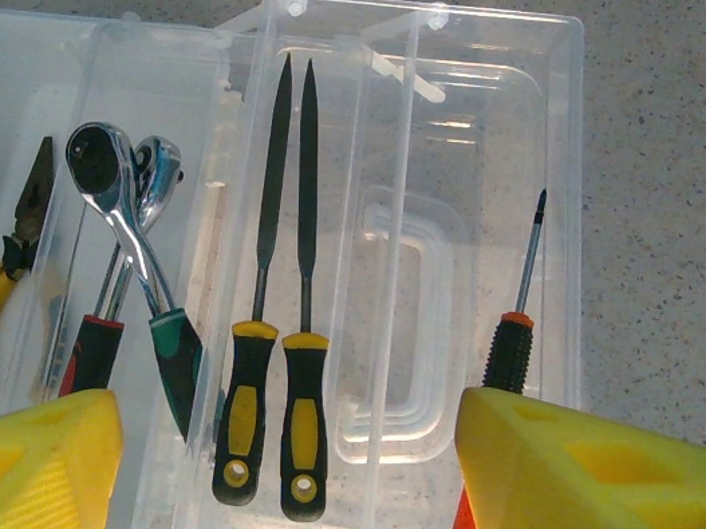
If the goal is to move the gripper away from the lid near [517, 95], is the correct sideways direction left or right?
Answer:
left
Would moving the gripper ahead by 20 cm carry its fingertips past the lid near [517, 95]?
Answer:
nope
